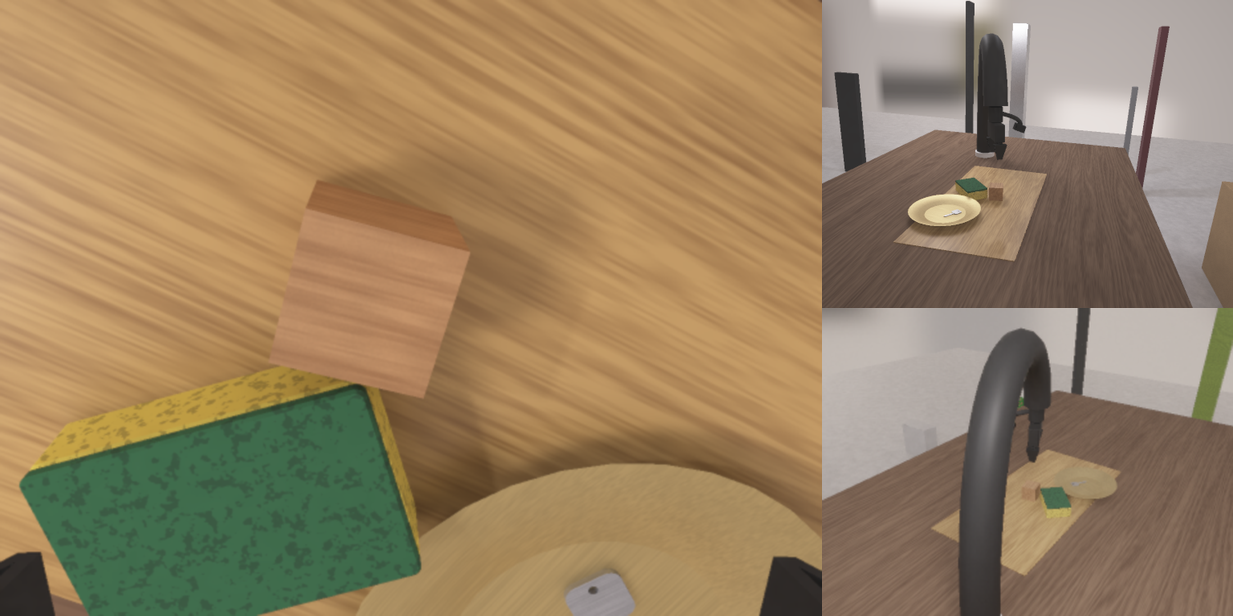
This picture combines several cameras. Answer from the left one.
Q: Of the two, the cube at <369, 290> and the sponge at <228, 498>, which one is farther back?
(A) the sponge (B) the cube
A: (A) the sponge
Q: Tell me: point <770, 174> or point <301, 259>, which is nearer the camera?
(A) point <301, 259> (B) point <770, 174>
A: (A) point <301, 259>
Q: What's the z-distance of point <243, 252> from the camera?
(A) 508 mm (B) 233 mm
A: (B) 233 mm
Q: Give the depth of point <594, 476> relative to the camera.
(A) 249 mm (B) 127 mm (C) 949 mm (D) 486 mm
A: (A) 249 mm
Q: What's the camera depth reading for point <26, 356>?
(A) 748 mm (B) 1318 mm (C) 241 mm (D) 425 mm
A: (C) 241 mm
